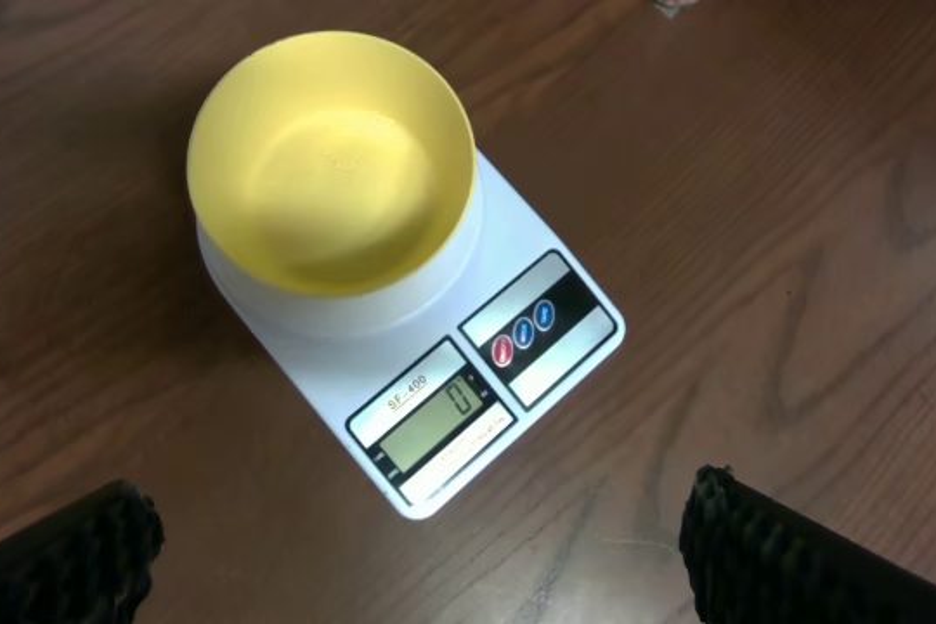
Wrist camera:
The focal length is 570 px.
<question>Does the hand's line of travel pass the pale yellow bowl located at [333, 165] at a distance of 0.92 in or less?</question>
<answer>No</answer>
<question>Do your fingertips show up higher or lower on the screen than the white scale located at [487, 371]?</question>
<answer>Lower</answer>
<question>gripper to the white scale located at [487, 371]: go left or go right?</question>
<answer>Right</answer>
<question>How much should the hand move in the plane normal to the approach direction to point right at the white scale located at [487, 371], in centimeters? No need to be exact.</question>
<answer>Right by 3 cm; down by 8 cm</answer>
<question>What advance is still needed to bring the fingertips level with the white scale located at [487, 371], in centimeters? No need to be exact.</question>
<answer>Roughly 17 cm</answer>
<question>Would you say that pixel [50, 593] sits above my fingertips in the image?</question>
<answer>No</answer>
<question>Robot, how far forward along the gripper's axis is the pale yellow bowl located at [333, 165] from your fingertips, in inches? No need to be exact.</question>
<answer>Roughly 8 in</answer>
